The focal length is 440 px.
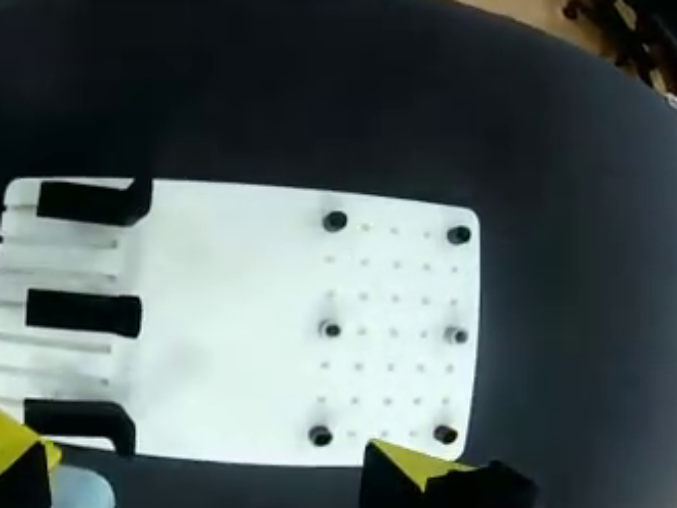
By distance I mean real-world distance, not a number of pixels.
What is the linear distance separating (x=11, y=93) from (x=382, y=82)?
25.3 centimetres

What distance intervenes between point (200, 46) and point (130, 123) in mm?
72

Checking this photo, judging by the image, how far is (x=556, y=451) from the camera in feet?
0.92

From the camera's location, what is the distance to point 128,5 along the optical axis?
248 mm

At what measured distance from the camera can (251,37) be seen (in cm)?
26.4

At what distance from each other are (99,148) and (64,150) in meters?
0.02

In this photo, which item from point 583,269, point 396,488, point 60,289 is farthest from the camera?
point 583,269

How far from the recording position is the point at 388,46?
0.946ft

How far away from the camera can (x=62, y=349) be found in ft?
0.66

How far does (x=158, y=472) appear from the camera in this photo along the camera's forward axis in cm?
21.1

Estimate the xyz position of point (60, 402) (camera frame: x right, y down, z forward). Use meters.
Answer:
(-0.142, 0.077, 0.182)

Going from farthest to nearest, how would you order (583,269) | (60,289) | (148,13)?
(583,269), (148,13), (60,289)

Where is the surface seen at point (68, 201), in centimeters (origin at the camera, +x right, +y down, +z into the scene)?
(-13.7, -3.0, 19.4)

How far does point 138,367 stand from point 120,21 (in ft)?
0.77

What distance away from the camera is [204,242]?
231mm

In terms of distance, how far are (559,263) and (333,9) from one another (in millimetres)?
243

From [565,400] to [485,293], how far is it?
0.11 metres

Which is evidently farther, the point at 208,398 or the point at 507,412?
the point at 507,412

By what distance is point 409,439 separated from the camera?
246mm

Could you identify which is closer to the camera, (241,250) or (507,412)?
(241,250)

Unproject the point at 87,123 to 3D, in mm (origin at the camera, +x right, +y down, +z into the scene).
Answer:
(-150, -86, 229)

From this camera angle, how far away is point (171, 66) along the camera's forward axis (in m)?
0.25

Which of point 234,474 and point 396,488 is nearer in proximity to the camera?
point 396,488
